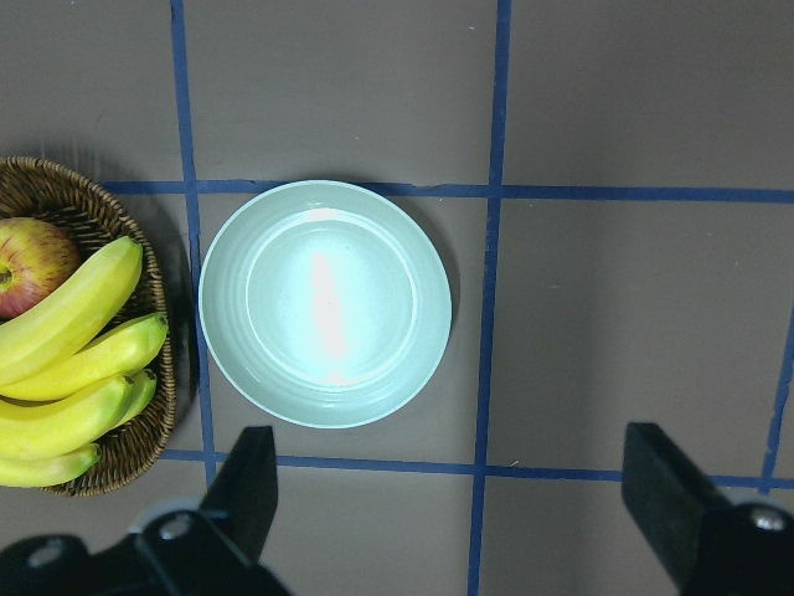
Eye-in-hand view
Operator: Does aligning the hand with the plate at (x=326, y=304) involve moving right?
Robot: No
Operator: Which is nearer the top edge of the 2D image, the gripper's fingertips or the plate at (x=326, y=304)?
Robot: The plate at (x=326, y=304)
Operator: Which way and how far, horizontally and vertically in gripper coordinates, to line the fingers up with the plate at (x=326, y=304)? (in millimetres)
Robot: 83 mm left, 32 mm down
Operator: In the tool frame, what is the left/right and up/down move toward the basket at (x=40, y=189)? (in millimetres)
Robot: 301 mm left, 60 mm up
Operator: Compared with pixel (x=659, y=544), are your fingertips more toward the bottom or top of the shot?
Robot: Top
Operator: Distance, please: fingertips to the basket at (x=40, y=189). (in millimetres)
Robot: 429 mm
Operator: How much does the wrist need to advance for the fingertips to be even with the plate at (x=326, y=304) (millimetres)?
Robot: 306 mm
